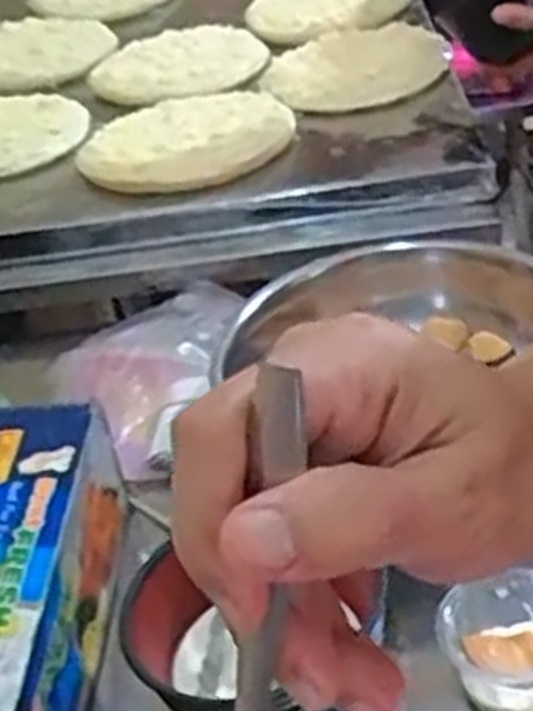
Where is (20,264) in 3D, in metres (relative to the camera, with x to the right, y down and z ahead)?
(-0.220, -0.082, 0.992)

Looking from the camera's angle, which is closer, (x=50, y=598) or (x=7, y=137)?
(x=50, y=598)

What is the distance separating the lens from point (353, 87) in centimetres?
112.7

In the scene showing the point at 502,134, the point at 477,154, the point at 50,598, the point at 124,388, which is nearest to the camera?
the point at 50,598

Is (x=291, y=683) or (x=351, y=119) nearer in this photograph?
(x=291, y=683)

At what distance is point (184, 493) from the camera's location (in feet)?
0.683

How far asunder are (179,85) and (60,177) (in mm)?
199

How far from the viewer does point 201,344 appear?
2.897 ft

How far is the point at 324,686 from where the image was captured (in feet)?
0.740

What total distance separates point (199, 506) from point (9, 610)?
39.4 cm

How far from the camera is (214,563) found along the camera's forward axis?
209 mm

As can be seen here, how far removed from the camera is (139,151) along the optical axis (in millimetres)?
1065

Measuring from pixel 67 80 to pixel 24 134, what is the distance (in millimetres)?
246

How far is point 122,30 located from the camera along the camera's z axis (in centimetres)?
147.8

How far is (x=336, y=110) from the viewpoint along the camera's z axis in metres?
1.100

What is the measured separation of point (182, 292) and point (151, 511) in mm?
246

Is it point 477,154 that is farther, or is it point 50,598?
point 477,154

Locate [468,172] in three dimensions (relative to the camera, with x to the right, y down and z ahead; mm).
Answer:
(185, -167, 963)

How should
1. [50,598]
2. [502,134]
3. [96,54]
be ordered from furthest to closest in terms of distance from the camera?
1. [502,134]
2. [96,54]
3. [50,598]

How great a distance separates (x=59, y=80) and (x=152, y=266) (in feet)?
1.637

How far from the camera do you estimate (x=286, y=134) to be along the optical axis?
1.070m

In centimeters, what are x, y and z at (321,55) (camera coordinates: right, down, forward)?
(6.4, -34.1, 121.6)
